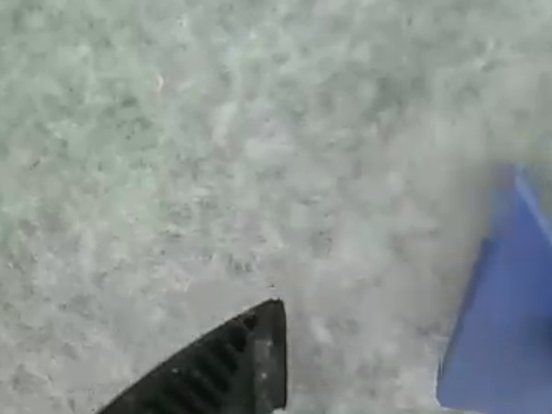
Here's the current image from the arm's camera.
1. Is it the spot at pixel (339, 34) or the spot at pixel (44, 124) that's closer to the camera?
spot at pixel (339, 34)
2. What's the distance to the spot at pixel (228, 164) from the camera position? Measure in mm. No need to be exact. Digits only.
131
3. Determine the distance from the spot at pixel (228, 376) to the spot at pixel (515, 263). Measure in mm. No need to be exact. Digits only.
53
4. Camera-to-spot at pixel (549, 88) range? Measure in mm. No need to be exact. Digits only.
108
5. How much more distant from the viewpoint is the spot at pixel (265, 266) than the spot at pixel (228, 376)? Measure in mm. No need to be exact. Digits only.
35
6. How far apart are the spot at pixel (549, 88) and the spot at pixel (228, 164) in real space, point to point? Measure in mm. No need to be exact. Digits only.
58
7. Find the distance between the spot at pixel (515, 263) and the camera. Measure in mm. No need to be exact. Digits only.
118
